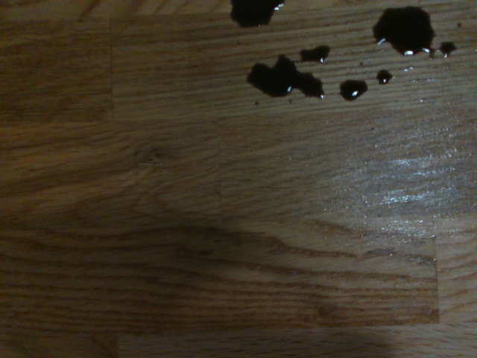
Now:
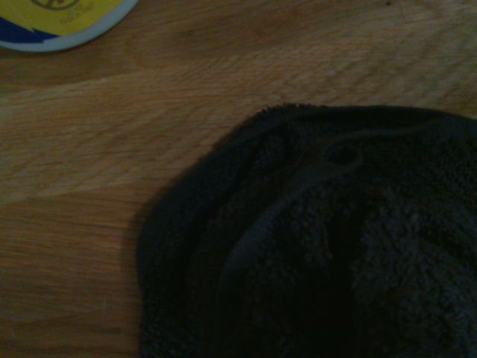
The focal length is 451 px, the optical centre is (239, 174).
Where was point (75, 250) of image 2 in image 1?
out of view
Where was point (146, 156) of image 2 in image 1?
out of view
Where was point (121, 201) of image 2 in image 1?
out of view
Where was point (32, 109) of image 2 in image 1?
out of view
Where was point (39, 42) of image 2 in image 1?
out of view
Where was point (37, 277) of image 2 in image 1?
out of view
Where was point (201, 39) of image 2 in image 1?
out of view
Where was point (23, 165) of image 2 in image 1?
out of view
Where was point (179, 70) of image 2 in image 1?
out of view
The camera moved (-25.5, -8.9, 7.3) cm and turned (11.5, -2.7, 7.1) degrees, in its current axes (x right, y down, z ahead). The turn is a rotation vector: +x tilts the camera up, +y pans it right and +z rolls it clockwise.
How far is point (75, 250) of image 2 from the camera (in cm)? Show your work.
In image 1: out of view, so can't triangulate
Estimated depth ~ 17.6 cm
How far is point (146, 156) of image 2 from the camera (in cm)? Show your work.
In image 1: out of view, so can't triangulate
Estimated depth ~ 18.2 cm
